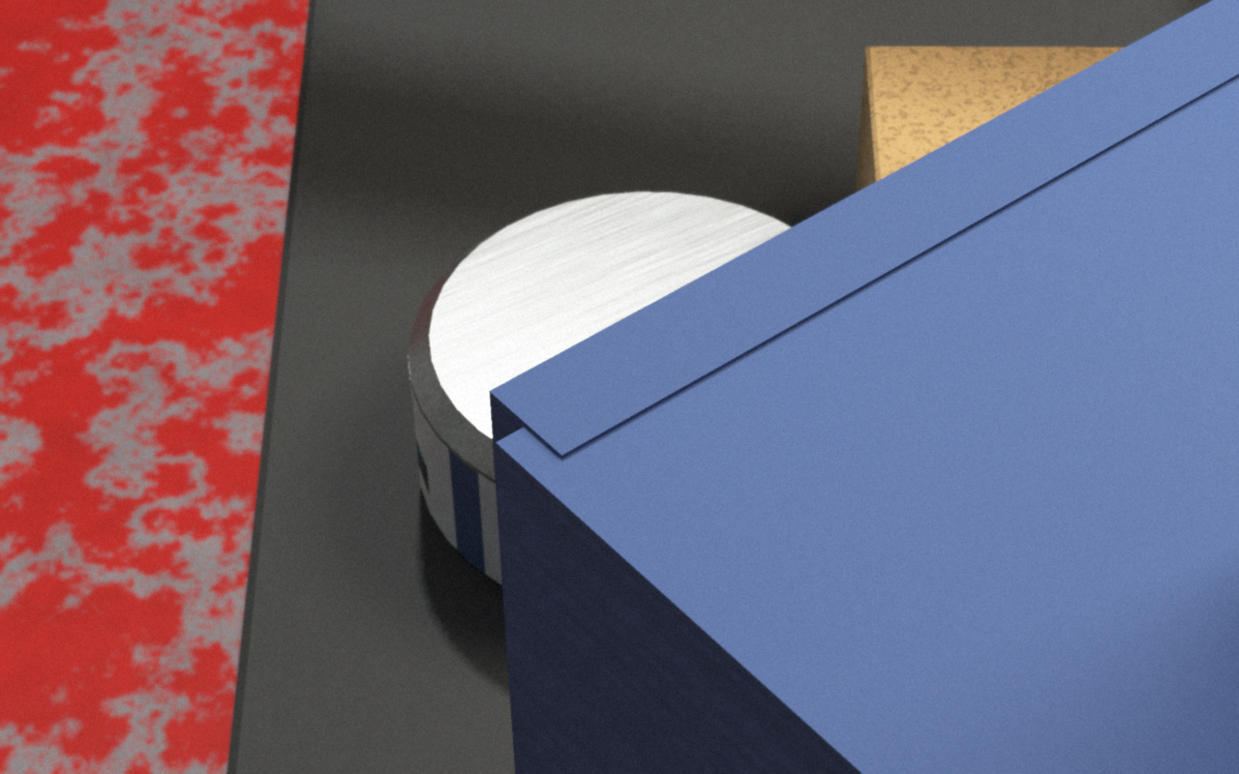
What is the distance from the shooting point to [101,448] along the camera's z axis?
1746 mm

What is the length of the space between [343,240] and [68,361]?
134.8 centimetres

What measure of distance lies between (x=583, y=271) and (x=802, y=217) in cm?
8.2

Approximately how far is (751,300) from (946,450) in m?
0.028

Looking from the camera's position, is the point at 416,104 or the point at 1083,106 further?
the point at 416,104

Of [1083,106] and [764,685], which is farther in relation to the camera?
[1083,106]

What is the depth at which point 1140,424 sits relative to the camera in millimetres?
236

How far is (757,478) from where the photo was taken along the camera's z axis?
9.11 inches

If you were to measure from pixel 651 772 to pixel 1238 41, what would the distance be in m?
0.110

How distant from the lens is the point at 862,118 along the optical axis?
492 mm

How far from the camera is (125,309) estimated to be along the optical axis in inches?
73.08

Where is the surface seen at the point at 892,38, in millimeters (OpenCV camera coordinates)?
(62, -80, 562)

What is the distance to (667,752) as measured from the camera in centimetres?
23.5

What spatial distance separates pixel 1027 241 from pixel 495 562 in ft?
0.625

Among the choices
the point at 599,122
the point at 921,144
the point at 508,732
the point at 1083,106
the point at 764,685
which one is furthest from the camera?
the point at 599,122

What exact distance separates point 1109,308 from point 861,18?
12.95 inches

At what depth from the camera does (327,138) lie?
53.8 centimetres

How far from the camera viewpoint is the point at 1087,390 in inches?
9.43

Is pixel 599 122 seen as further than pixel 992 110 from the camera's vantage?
Yes

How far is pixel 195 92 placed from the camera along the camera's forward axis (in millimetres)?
2057

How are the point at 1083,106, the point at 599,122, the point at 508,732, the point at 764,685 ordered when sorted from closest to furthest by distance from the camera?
the point at 764,685 < the point at 1083,106 < the point at 508,732 < the point at 599,122

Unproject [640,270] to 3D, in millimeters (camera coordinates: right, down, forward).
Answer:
(4, -21, 448)

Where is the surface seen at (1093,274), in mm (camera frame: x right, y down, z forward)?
(48, -12, 252)
